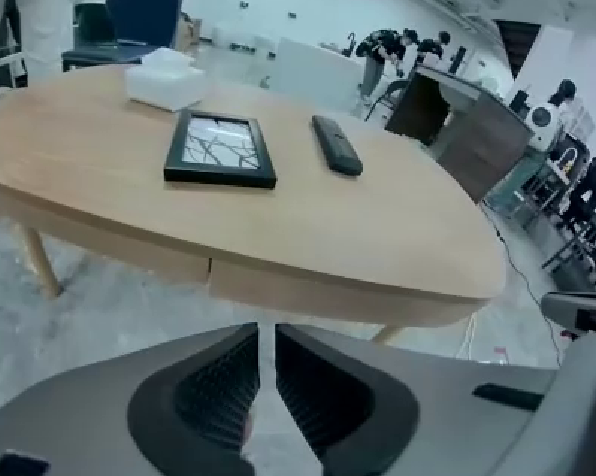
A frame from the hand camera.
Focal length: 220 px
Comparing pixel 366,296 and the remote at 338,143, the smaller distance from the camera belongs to pixel 366,296.
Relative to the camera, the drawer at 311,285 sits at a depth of 20 cm.
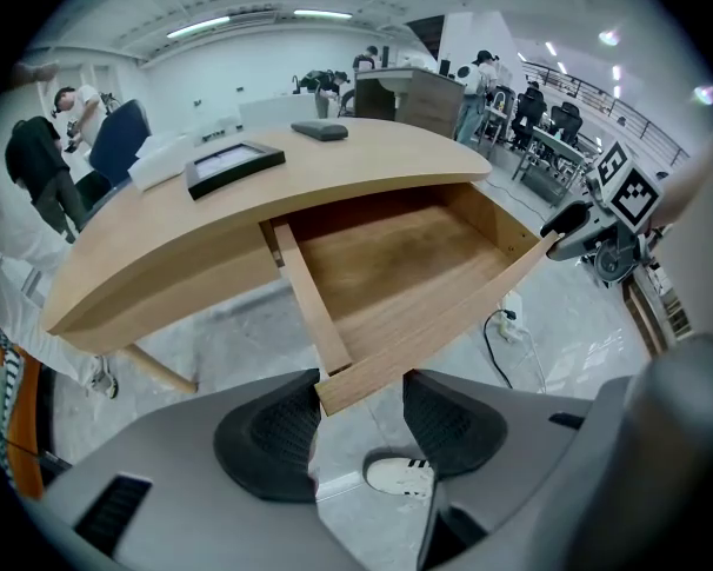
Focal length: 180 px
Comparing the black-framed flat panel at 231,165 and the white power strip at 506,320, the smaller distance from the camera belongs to the black-framed flat panel.
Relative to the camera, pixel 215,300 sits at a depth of 21 cm.
